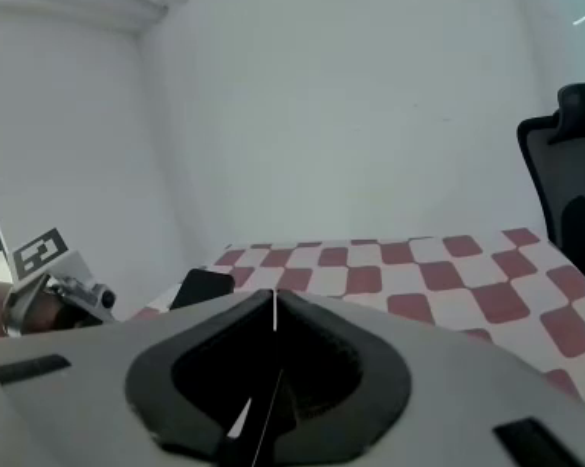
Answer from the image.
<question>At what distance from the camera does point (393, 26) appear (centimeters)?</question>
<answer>69.2 centimeters</answer>
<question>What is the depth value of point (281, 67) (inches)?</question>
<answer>36.1 inches</answer>
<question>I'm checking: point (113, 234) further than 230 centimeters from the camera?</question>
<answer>nope</answer>
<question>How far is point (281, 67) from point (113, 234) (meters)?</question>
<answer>1.353 meters</answer>
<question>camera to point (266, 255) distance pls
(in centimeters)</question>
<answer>61.0 centimeters</answer>
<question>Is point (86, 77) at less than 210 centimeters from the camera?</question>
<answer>yep</answer>
